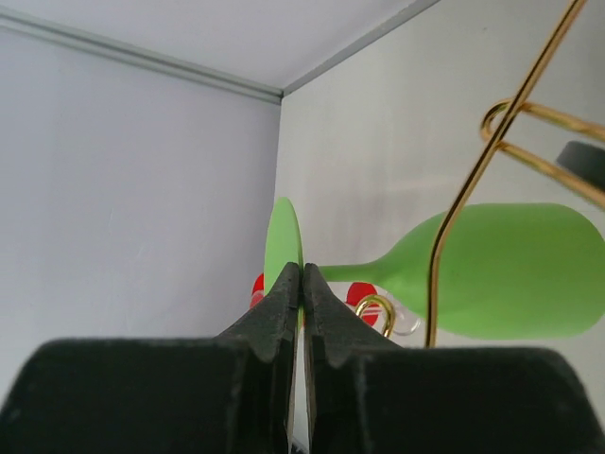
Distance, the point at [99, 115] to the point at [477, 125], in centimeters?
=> Roughly 68.8 cm
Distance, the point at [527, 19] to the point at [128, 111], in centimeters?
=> Roughly 70.4 cm
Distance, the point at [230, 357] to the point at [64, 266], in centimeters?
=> Roughly 80.9 cm
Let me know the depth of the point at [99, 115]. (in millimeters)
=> Roughly 728 mm
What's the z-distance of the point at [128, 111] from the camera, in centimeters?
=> Roughly 75.4 cm
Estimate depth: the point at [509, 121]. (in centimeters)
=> Roughly 13.0 cm
